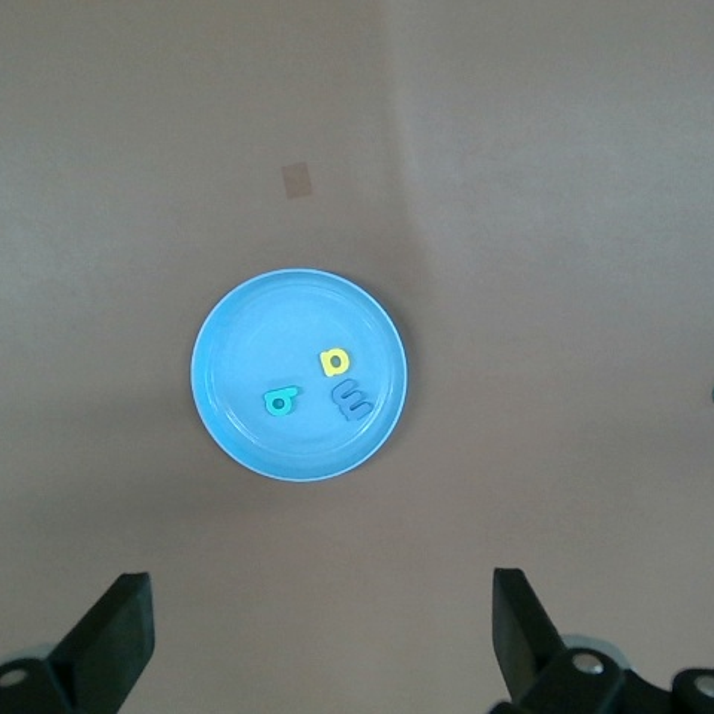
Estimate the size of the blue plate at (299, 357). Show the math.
Physical size ≈ 19.7 cm
Edge pixels: (192, 375), (406, 375)
Size in the image = 406 - 192 = 214 px
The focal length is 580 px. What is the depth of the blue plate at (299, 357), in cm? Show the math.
Depth = focal length × physical size / size in the image = 580 × 19.7 / 214 = 53.4 cm
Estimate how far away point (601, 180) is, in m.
0.524
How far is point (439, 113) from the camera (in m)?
0.516
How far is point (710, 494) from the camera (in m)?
0.569
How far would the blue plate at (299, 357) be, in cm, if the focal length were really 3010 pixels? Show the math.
Depth = focal length × physical size / size in the image = 3010 × 19.7 / 214 = 277.1 cm
